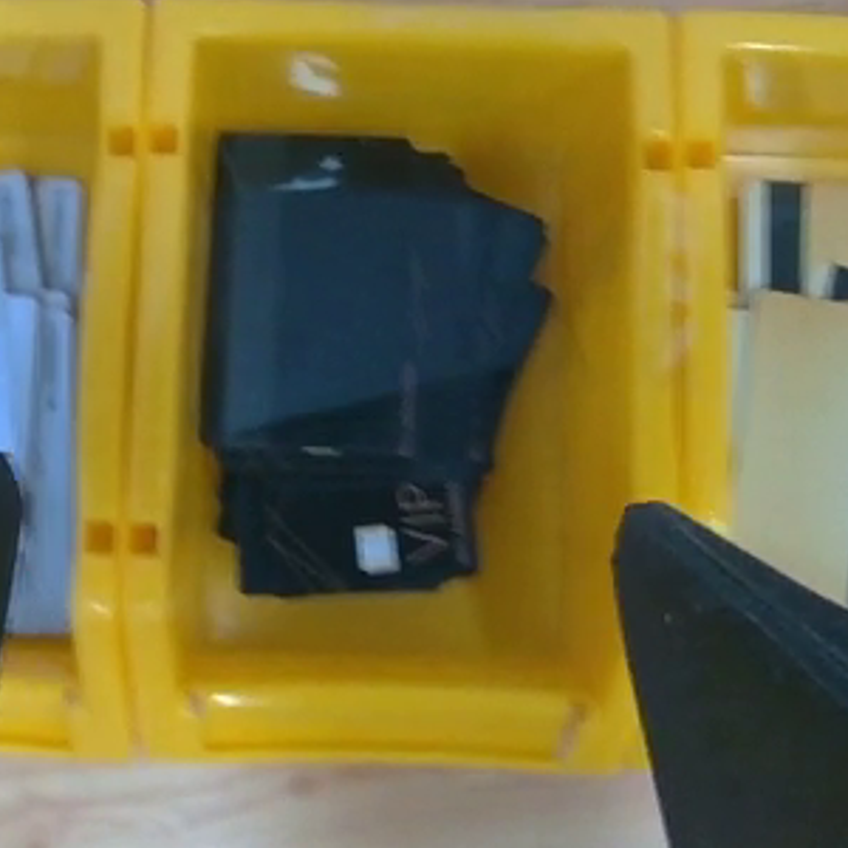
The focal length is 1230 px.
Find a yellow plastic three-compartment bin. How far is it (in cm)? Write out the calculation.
Pixel: (606, 117)
Endpoints: (395, 759), (417, 10)
Span in the image = sqrt((417 - 395)**2 + (759 - 10)**2) = 749 px
Physical span ~ 17.7 cm
Distance from the camera = focal length * physical span / span in the image = 1230 * 17.7 / 749 = 29.1 cm
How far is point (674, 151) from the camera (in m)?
0.273
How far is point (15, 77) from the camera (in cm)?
30.1
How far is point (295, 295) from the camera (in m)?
0.320
